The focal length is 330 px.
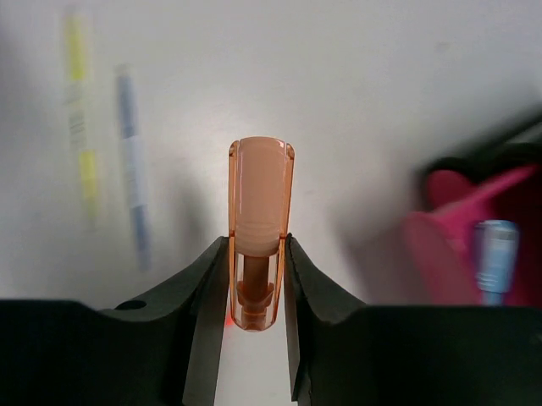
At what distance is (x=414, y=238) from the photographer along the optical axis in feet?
0.706

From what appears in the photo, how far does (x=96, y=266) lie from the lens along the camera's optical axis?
0.756 ft

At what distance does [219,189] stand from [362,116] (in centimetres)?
14.3

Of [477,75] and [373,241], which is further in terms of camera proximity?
[477,75]

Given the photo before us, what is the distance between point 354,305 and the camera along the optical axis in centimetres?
7.6

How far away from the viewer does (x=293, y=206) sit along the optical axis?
273 mm

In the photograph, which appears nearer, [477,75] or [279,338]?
[279,338]

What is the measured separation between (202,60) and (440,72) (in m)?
0.227

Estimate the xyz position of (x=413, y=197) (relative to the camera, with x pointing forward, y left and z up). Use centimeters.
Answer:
(30.7, -13.2, 1.0)

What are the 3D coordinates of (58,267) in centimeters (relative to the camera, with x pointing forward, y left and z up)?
(22.4, 14.5, -4.1)

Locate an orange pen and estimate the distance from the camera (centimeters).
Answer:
(259, 186), 13.1 centimeters

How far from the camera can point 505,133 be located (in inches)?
13.38

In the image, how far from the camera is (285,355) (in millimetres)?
269

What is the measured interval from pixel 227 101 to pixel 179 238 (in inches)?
4.42

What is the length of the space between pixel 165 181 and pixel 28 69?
4.54 inches

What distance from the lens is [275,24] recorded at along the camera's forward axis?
0.272 m

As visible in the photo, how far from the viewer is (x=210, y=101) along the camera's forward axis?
0.256 m

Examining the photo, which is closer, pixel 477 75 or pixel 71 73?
pixel 71 73
